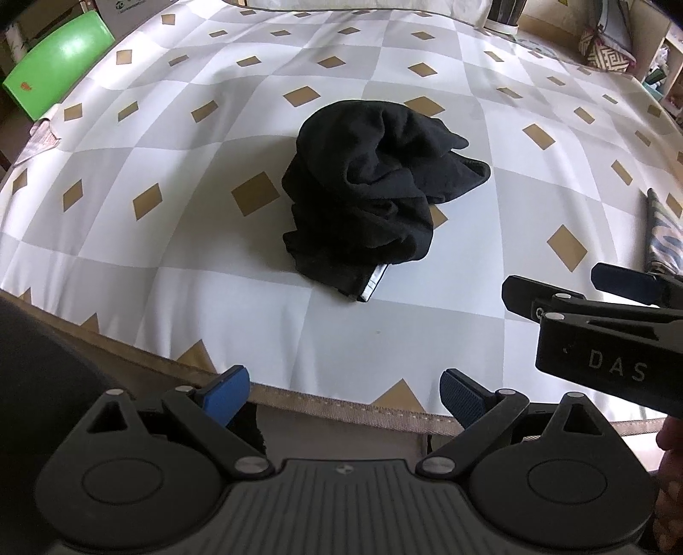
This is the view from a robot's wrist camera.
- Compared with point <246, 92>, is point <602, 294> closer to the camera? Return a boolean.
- true
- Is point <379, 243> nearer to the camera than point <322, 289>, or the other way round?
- The nearer one is point <379, 243>.
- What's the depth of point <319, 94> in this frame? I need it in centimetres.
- I'd say 37.9 cm.
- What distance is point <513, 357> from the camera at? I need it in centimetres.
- It's roughly 24.3 cm from the lens.
